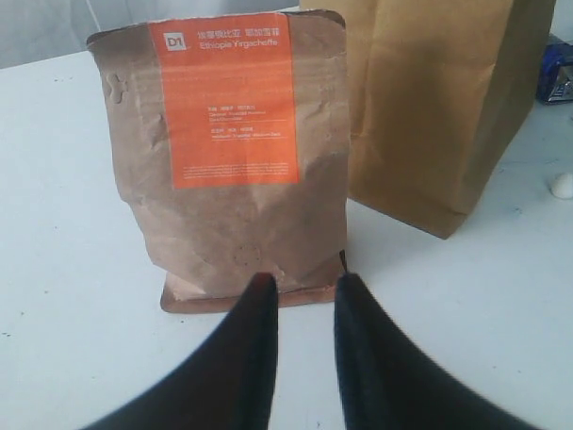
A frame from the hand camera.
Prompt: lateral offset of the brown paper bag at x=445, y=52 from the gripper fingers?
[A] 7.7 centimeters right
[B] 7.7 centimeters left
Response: A

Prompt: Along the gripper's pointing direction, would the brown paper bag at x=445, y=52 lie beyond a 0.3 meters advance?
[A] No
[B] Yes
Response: A

